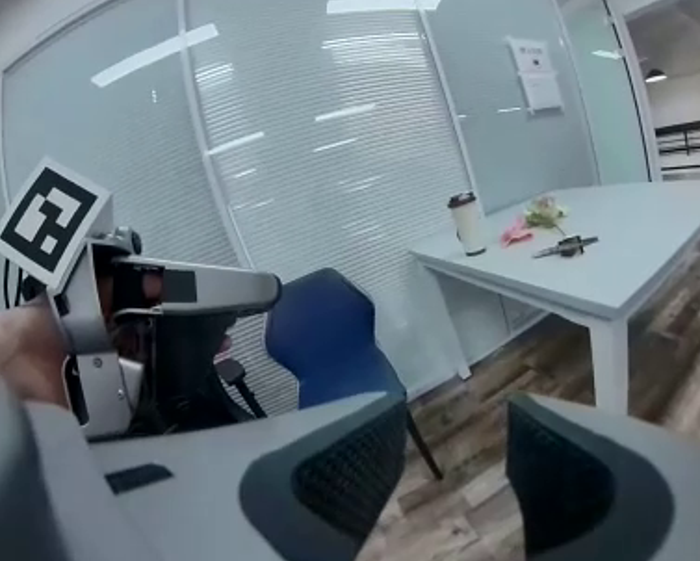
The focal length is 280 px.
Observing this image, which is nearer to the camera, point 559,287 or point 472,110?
point 559,287

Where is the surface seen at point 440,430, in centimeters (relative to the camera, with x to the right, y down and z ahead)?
(37.1, 69.1, 116.3)

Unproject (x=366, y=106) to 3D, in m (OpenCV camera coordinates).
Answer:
(0.033, -0.763, 1.132)

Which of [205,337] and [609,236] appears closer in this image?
[205,337]

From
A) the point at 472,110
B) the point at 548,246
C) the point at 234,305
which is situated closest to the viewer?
the point at 234,305

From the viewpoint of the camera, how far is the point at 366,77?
1.10 m

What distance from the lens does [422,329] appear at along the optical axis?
4.516 ft

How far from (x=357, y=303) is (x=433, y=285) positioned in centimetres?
36.3

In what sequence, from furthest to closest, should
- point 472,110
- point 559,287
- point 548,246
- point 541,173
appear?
point 541,173
point 472,110
point 548,246
point 559,287

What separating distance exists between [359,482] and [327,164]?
4.016ft

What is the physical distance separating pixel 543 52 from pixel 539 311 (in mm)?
1670

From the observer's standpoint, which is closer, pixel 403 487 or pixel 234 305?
pixel 234 305

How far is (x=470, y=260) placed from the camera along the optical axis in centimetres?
75.2

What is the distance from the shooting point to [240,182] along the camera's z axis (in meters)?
1.15

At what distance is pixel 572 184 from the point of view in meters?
1.32

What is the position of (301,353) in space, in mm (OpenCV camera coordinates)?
(-202, 297, 1187)

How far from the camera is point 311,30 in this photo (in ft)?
3.38

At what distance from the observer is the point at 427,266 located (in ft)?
3.71

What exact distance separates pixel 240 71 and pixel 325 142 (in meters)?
0.49

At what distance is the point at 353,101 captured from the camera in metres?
1.12

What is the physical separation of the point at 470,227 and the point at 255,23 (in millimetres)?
1289

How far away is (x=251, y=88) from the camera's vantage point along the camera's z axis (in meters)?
1.07

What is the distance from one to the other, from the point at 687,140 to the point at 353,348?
3775 mm
